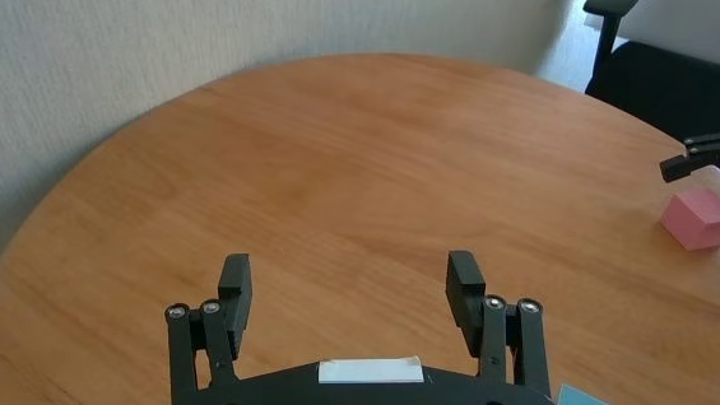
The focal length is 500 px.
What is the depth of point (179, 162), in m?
0.45
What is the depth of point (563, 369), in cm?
29.5
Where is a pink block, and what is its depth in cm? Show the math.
Position in the image: (696, 218)
Edge pixels: (692, 190), (701, 248)
Apparent span = √((701 − 692)² + (248 − 190)²) = 59 px
Real span ≈ 4.2 cm
Distance = focal length × real span / apparent span = 500 × 4.2 / 59 = 35.6 cm
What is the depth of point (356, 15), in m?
0.69
